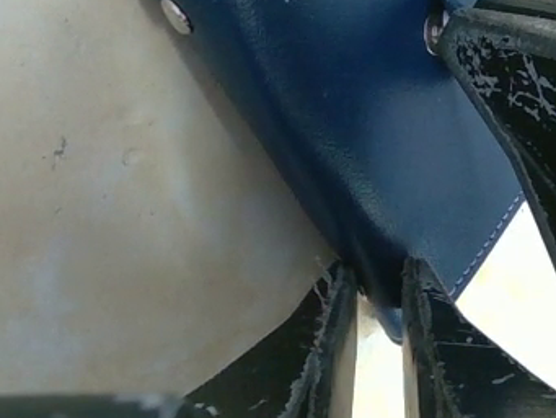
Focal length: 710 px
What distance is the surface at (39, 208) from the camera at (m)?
The camera is 0.110 meters from the surface at (39, 208).

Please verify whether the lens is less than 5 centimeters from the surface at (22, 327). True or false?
False.

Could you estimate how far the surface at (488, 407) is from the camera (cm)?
It's roughly 7.1 centimeters from the lens.

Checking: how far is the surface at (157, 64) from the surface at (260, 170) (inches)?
Straight line: 1.1 inches.

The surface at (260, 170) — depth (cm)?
The camera is 13.6 centimeters from the surface at (260, 170).

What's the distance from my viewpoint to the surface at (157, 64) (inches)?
It's about 4.7 inches away.

